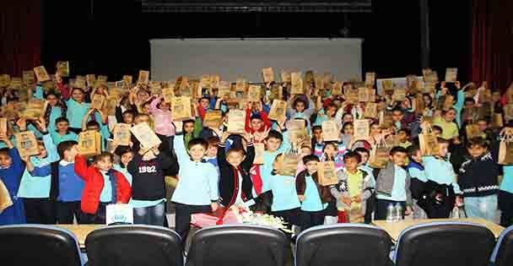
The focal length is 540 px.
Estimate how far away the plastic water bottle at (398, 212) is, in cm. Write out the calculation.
Edges: (398, 201), (398, 220)
Actual size: about 16.3 cm
Size in the image = 220 - 201 = 19 px
Distance from the camera = focal length * actual size / size in the image = 540 * 16.3 / 19 = 463.3 cm
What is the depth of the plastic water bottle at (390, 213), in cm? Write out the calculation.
Edges: (391, 203), (389, 222)
Actual size: about 16.5 cm
Size in the image = sqrt((391 - 389)^2 + (222 - 203)^2) = 19 px
Distance from the camera = focal length * actual size / size in the image = 540 * 16.5 / 19 = 468.9 cm
